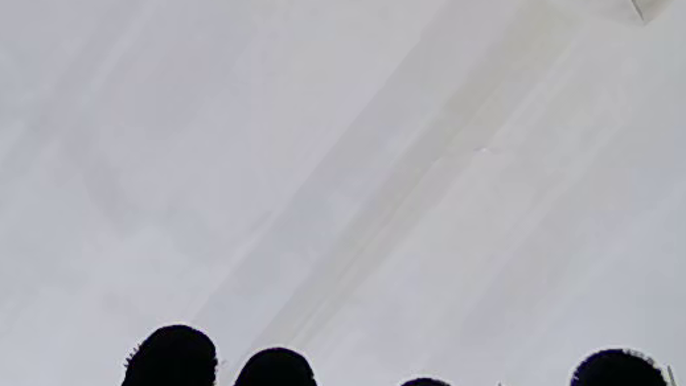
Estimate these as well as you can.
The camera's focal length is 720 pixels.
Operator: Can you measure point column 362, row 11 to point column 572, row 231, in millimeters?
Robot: Approximately 208 mm.
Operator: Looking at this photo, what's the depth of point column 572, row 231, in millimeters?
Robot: Approximately 539 mm.
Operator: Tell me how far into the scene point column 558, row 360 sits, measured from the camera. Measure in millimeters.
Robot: Approximately 564 mm.
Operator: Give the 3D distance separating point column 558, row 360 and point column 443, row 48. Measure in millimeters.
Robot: Approximately 238 mm.
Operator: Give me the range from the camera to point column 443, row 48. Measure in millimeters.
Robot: Approximately 515 mm.
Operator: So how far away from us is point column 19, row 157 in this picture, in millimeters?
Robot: Approximately 518 mm.
